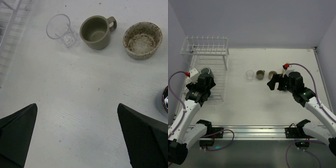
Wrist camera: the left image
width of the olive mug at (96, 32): 7 centimetres
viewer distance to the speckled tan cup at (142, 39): 30 centimetres
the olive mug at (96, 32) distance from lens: 34 centimetres
